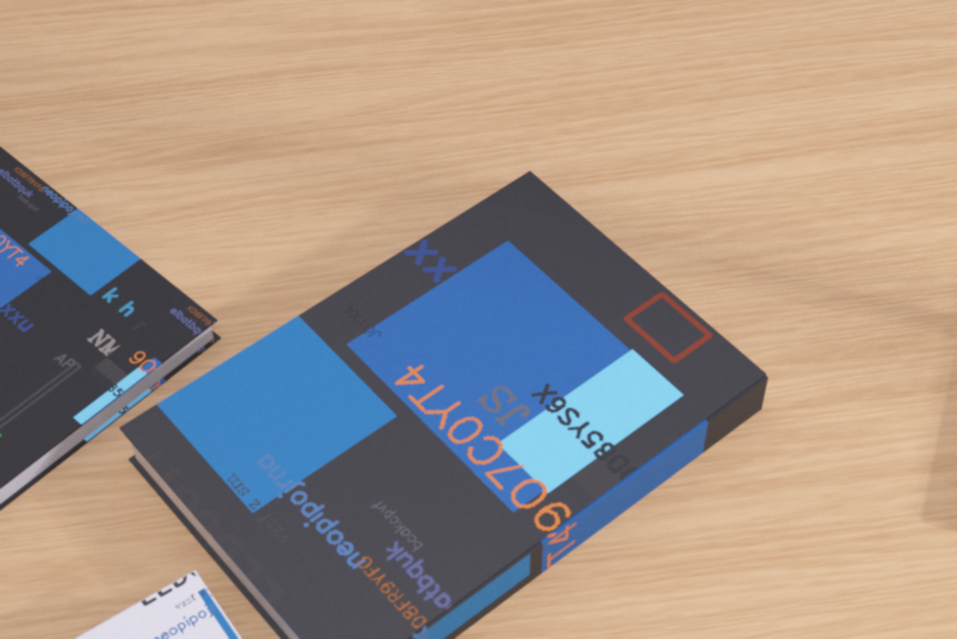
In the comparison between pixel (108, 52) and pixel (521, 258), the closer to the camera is pixel (521, 258).
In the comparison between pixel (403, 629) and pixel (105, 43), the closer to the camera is pixel (403, 629).
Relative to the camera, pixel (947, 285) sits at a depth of 61.1 cm.
